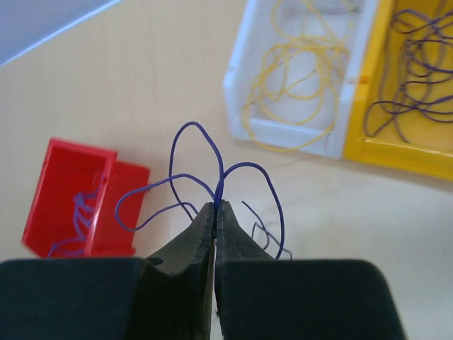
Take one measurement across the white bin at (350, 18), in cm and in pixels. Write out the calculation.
Actual span ≈ 12.1 cm
Edge pixels: (233, 51), (358, 81)
Span in the image = √((358 − 233)² + (81 − 51)²) = 129 px
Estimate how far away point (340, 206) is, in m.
0.287
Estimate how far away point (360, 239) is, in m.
0.275
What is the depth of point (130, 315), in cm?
3.0
